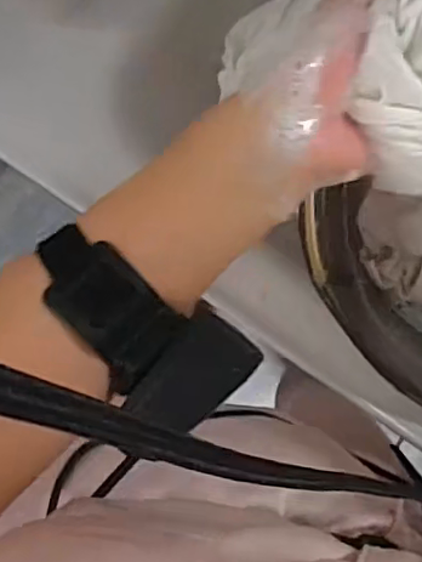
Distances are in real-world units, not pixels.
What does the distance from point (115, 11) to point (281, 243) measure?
0.710 ft

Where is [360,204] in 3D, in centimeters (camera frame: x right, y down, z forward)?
(11.7, -6.0, 53.4)

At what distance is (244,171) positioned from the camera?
12.19 inches

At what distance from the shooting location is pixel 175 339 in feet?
0.982

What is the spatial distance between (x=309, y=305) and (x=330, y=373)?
2.15 inches

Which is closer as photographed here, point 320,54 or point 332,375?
point 320,54

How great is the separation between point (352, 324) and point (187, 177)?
8.14 inches

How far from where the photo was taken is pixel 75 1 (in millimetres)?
515

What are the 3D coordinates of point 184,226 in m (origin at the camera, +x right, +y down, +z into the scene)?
(-0.011, -0.024, 0.302)

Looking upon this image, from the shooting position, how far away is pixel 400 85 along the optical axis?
30.9 cm

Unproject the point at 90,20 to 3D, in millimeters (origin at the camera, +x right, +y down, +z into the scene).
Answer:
(-91, -197, 520)

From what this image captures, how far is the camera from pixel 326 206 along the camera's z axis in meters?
0.439

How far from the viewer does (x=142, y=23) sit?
529 millimetres

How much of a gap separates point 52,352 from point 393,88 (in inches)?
7.73

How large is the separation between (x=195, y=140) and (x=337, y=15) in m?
0.090

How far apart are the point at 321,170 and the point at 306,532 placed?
172 mm

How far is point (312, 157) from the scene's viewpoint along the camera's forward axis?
0.323 metres

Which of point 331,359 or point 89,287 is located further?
point 331,359

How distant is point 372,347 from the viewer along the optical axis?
0.476 metres

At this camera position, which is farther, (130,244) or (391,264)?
(391,264)

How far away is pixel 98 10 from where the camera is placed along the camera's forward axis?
52.1cm
